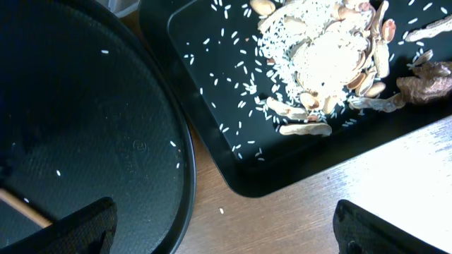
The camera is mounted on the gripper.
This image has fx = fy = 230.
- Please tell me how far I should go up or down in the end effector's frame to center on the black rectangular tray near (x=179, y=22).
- It's 71 millimetres up.
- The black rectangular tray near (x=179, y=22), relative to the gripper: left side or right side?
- I'm going with left.
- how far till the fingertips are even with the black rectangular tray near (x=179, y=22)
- Something like 154 millimetres.
